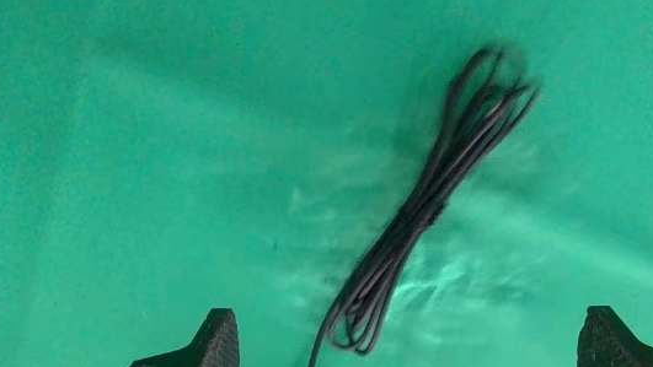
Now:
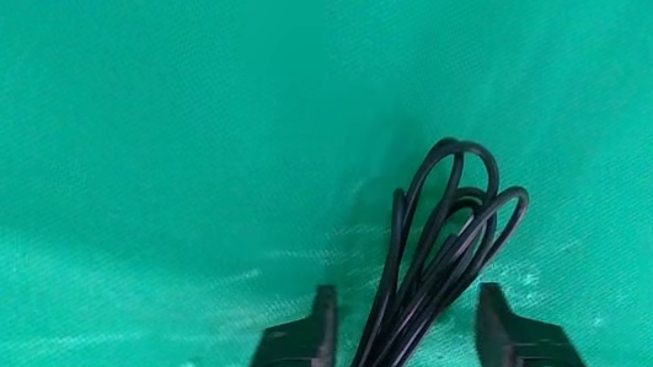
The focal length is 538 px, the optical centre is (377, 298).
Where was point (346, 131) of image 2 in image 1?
[409, 65]
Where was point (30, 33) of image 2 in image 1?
out of view
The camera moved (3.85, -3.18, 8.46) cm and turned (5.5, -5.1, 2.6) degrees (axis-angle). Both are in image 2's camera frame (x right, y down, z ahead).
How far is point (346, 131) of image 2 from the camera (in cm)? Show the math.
Match in image 1: (409, 65)
Lens distortion: small
Without the rotation = (409, 65) rotated by (-5.5, 5.1, -2.6) degrees = (446, 120)
Shift in x = 446 - 346 = 100 px
Pixels from centre = 446 - 377 = 69 px
Depth = (focal length × move right - pixels from centre × move ahead) / shift = (538 × 3.85 - 69 × 8.46) / 100 = (2071.3 - 583.74) / 100 = 1487.56 / 100 = 14.9 cm
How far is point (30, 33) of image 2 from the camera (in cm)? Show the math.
Match in image 1: out of view, so can't triangulate
Estimated depth ≈ 13.3 cm
